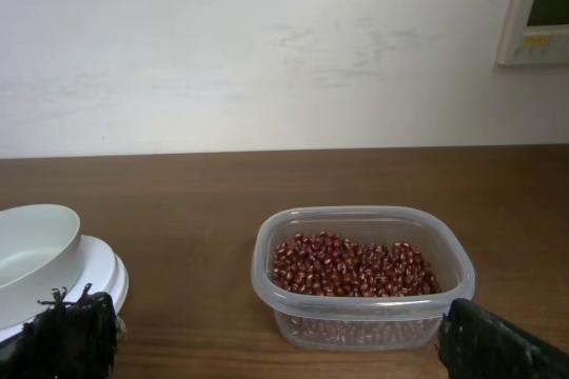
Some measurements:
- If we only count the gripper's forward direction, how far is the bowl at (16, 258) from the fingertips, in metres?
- about 0.188 m
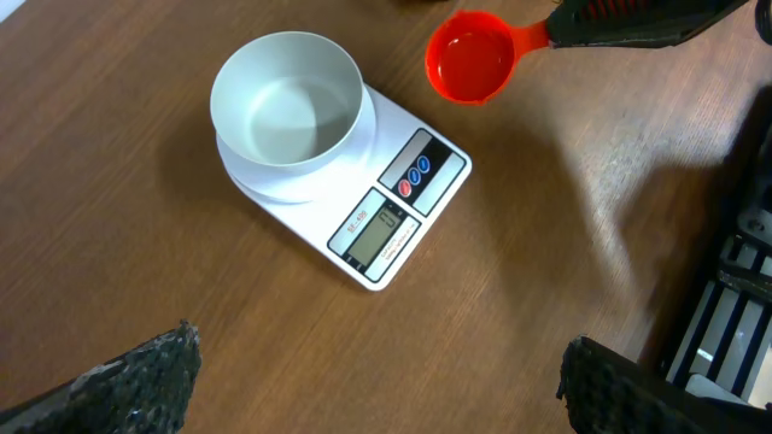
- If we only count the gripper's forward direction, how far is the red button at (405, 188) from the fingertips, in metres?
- about 0.258 m
